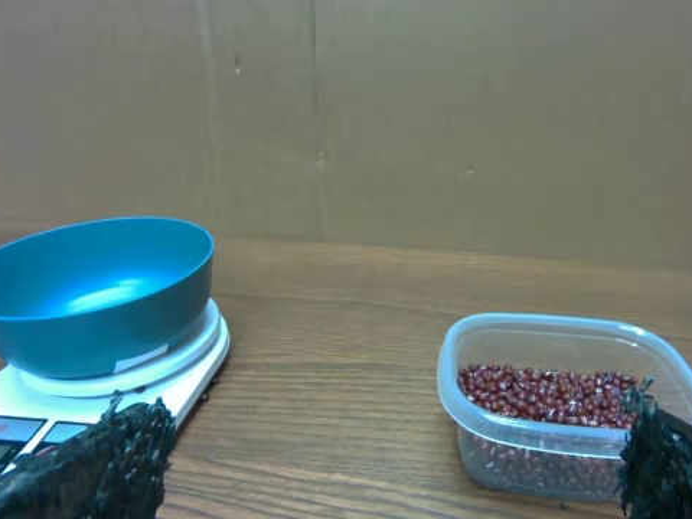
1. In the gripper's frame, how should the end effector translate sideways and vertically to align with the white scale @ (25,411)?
25.7 centimetres to the left / 15.4 centimetres down
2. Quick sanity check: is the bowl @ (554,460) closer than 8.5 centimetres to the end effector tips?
Nope
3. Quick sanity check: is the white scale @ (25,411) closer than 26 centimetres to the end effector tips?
Nope
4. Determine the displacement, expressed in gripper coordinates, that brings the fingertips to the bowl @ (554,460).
8.3 centimetres to the right / 14.0 centimetres down / 11.8 centimetres forward
